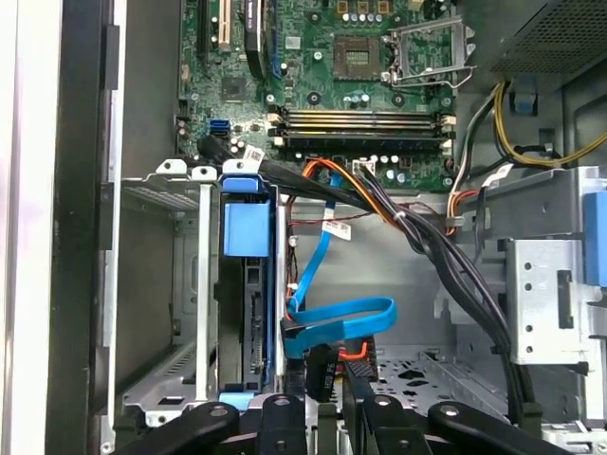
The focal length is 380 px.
Q1. Give me the depth of point (71, 140).
A1. 17.0 cm.

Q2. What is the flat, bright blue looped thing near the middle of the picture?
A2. It is a blue cable.

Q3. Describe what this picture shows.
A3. A black gripper reaches into an open computer case containing a green circuit board, bundles of black wires, a blue cable and metal drive bays.

Q4. In this picture, how far from the camera is the motherboard located at (313, 85)?
A4. 33.3 cm.

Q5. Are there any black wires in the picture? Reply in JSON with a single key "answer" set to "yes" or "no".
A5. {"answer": "yes"}

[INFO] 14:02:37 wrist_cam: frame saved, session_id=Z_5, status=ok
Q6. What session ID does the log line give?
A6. The session ID is Z_5.

